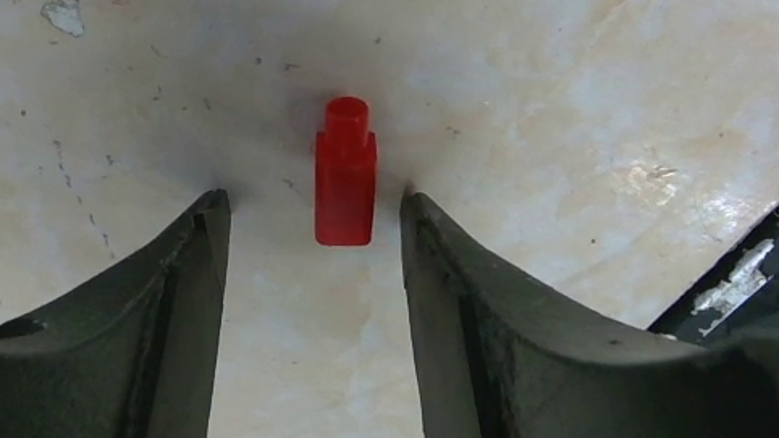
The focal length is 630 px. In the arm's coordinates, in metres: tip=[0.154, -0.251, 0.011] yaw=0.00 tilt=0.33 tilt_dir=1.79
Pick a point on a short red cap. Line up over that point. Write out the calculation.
Short red cap: pixel (346, 144)
Spot straight below the gripper: (317, 211)
Gap right in the image ≈ 0.007 m
Gap up in the image ≈ 0.023 m
Image right, in the arm's axes = (cos(yaw), sin(yaw)) = (cos(0.00), sin(0.00)) = (1.000, 0.000)
Image up, in the arm's axes = (-sin(yaw), cos(yaw)) = (0.000, 1.000)
Move = gap right · image right + gap up · image up = 0.007 · (1.000, 0.000) + 0.023 · (0.000, 1.000) = (0.007, 0.023) m
New position = tip + move = (0.154, -0.251) + (0.007, 0.023) = (0.161, -0.228) m
Distance to move = √(0.007² + 0.023²) = 0.024 m
Lined up to begin with (within 0.02 m)? 0.024 ≥ 0.02, so no
